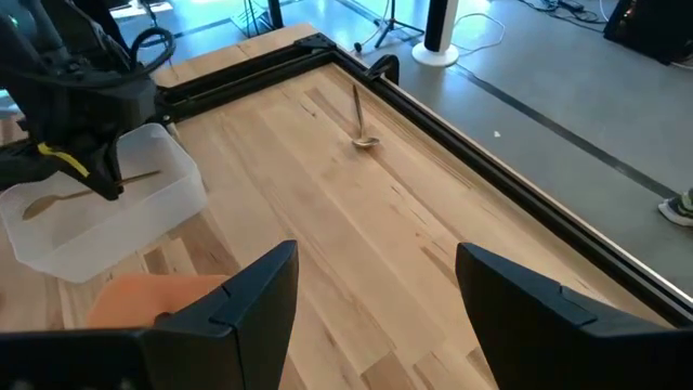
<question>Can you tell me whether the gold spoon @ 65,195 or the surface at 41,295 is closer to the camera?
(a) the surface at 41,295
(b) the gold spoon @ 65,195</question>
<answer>a</answer>
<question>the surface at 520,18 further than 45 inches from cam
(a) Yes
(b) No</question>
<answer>a</answer>
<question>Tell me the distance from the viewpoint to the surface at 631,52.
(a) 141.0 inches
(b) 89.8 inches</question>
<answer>b</answer>
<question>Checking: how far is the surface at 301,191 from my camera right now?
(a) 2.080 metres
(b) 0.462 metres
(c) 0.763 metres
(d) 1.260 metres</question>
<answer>b</answer>
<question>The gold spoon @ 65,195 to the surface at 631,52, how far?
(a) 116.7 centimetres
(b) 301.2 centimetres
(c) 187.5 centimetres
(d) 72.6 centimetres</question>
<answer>b</answer>
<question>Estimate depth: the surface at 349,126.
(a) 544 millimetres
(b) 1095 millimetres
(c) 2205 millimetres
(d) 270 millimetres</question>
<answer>a</answer>
